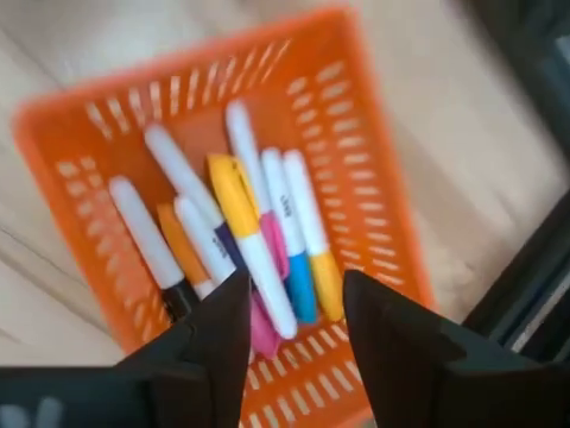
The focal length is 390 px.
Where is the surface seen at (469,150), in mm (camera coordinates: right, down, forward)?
(105, -36, 226)

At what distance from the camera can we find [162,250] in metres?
0.17

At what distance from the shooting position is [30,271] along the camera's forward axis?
0.16 m

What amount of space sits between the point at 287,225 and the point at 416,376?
0.12 meters

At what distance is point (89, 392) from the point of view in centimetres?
3.5

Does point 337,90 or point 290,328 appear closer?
point 337,90

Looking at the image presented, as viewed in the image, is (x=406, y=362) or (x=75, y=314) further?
(x=75, y=314)

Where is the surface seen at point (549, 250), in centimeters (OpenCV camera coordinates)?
(16.0, 2.2, 24.3)

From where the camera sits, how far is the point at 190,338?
0.07m

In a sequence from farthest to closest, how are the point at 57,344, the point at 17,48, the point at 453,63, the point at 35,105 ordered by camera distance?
the point at 453,63 > the point at 57,344 > the point at 17,48 > the point at 35,105

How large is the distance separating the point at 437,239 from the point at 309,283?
88mm

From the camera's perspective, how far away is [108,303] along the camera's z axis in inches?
4.66

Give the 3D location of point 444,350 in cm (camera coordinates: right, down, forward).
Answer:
(2.6, 2.2, 6.4)

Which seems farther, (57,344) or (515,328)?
(515,328)

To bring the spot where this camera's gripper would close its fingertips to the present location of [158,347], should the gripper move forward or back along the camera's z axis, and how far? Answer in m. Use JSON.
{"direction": "back", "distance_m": 0.047}

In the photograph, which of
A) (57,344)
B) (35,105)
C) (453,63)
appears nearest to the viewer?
(35,105)

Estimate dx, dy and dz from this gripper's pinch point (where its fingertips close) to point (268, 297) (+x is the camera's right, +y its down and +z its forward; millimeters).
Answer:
(-11, 19, 64)

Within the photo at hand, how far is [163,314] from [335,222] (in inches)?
3.60

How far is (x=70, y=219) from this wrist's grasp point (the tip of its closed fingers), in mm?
71

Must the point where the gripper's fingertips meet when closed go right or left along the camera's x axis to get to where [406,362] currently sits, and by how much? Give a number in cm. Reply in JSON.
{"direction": "right", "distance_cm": 1.8}

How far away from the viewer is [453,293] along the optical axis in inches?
9.44

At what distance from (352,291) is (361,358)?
0.052 ft

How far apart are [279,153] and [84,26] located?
9.8 centimetres

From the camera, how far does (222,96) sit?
165 mm

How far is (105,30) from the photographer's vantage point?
0.15 m

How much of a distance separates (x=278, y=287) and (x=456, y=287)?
12.5 centimetres

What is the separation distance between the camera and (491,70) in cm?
22.1
